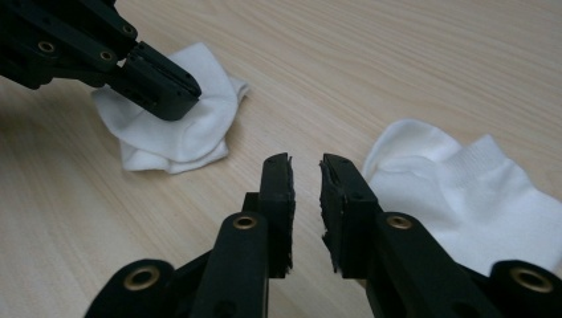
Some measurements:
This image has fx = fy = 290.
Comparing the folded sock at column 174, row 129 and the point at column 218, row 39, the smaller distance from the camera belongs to the folded sock at column 174, row 129.
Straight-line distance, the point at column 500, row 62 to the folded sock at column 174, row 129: 25 centimetres.
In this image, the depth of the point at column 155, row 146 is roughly 17 centimetres.
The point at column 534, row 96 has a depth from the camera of 20 centimetres.
